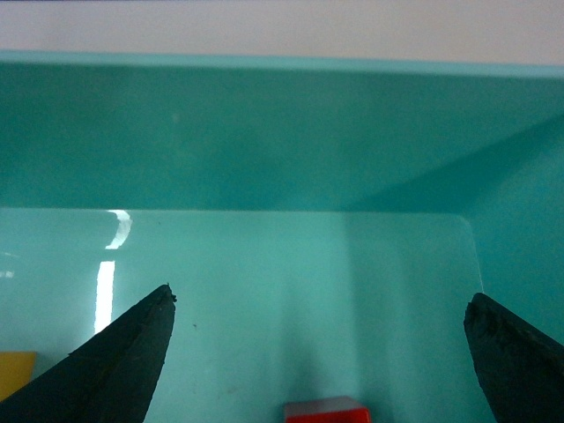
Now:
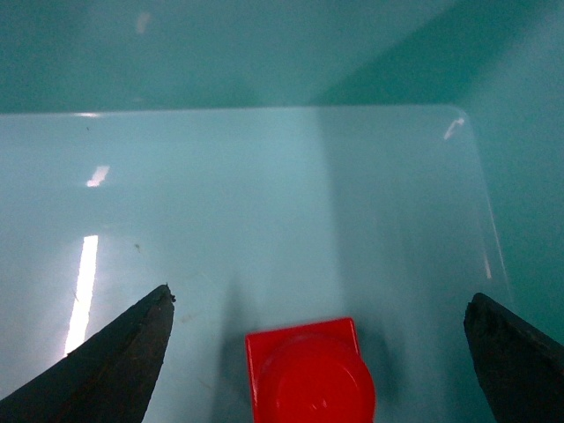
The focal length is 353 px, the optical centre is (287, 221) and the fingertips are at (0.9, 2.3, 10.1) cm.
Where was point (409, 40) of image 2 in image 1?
[423, 176]
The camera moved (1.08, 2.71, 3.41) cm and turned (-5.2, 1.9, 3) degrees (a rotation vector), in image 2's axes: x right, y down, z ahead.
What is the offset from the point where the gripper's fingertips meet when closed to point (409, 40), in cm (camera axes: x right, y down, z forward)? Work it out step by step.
Match in image 1: (423, 176)
Lens distortion: small
With the camera's turn undone = (423, 176) rotated by (5.2, -1.9, -3) degrees = (408, 137)
Parallax in y = 137 - 40 = 97 px
Pixels from centre = 137 - 221 = -84 px
Depth = (focal length · move down - pixels from centre · move ahead) / parallax = (353 · 2.71 - (-84) · 3.41) / 97 = (956.63 - (-286.44)) / 97 = 1243.07 / 97 = 12.8 cm
Right of the camera ≈ 4.5 cm
Down from the camera ≈ -6.7 cm
Offset = (right, down, depth) - fingertips = (4.5, -6.7, 12.8) - (0.9, 2.3, 10.1) = (3.6, -9.0, 2.7) cm
Between the fingers? no
